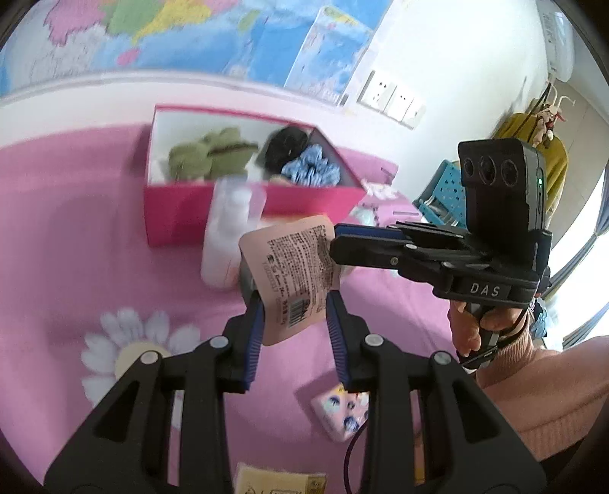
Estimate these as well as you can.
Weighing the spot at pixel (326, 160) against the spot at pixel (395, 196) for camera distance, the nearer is the spot at pixel (326, 160).
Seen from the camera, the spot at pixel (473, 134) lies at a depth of 69.7 cm.
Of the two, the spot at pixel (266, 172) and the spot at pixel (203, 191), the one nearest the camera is the spot at pixel (203, 191).
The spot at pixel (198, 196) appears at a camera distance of 19.4 cm.
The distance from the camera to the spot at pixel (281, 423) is 16.0 cm.
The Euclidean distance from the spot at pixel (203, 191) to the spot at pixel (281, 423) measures 21.7 cm.
